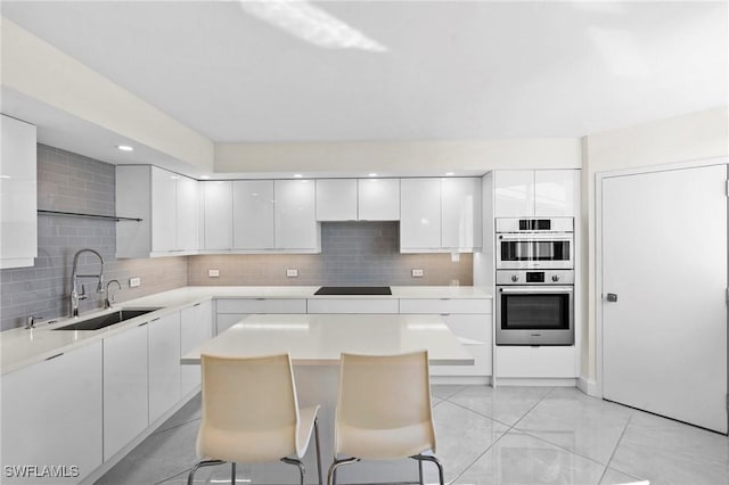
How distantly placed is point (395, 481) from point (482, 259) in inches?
97.6

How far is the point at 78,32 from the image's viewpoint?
172 centimetres

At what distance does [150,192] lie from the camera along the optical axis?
3.23 metres

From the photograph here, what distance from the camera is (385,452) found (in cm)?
148

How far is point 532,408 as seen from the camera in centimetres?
314

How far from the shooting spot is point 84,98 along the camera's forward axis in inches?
81.0

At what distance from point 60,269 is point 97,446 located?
134 centimetres

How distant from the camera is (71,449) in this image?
1.94 metres

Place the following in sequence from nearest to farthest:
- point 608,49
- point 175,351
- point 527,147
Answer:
point 608,49 < point 175,351 < point 527,147

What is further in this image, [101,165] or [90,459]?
[101,165]

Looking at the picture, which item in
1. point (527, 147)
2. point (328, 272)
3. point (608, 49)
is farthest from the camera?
point (328, 272)

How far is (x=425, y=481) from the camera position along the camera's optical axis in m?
2.23

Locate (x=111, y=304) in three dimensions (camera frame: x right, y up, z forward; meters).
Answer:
(-2.20, -0.54, 3.08)

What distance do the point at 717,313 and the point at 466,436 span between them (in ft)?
7.08

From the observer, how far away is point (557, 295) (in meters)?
3.55

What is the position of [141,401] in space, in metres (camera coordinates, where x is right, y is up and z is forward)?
(-1.58, -1.12, 2.52)

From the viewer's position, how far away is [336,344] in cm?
196

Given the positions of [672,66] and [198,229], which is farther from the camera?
[198,229]

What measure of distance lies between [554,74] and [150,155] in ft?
9.92

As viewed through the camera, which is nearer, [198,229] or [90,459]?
[90,459]

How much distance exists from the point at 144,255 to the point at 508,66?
10.7 feet

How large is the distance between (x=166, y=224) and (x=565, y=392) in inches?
165

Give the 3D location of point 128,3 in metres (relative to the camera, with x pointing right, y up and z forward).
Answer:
(-1.00, 1.01, 1.51)
